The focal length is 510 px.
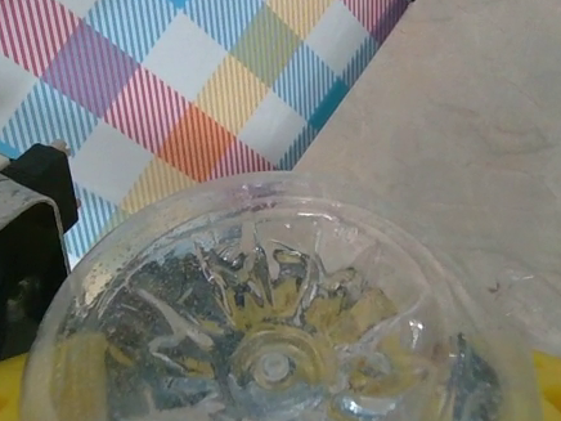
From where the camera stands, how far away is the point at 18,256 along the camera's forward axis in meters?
0.101

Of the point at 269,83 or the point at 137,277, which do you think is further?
the point at 269,83

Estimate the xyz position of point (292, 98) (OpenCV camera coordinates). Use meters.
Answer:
(0.019, -0.172, 0.765)

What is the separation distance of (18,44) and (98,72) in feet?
0.306

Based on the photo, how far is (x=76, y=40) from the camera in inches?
23.04

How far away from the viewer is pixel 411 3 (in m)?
0.804

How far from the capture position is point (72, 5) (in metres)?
0.570

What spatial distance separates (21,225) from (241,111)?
0.649 metres

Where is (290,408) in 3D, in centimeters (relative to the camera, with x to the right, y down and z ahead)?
(0.1, 2.6, 6.7)

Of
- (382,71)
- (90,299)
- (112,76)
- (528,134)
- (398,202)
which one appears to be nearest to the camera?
(90,299)

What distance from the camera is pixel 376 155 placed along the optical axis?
62.8 cm

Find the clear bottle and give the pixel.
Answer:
[277, 366]

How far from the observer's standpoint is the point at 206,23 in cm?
65.8

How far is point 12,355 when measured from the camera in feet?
0.377

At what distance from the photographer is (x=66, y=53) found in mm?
585

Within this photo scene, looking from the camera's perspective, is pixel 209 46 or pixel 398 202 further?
pixel 209 46

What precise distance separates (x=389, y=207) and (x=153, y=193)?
1.075 feet

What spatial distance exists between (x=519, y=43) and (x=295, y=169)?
1.080 feet
